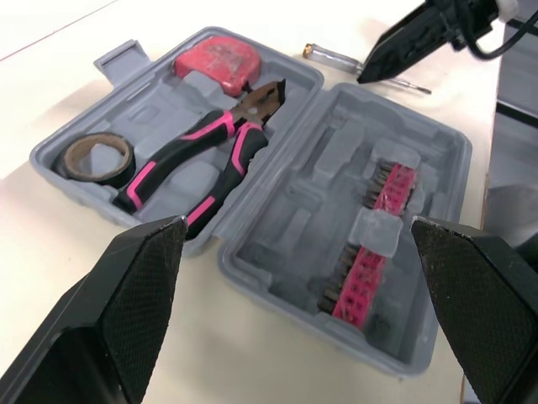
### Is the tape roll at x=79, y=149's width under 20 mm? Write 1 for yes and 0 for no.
0

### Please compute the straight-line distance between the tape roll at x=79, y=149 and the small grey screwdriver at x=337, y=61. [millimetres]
236

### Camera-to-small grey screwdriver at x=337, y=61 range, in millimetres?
312

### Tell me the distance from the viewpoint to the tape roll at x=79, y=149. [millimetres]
207

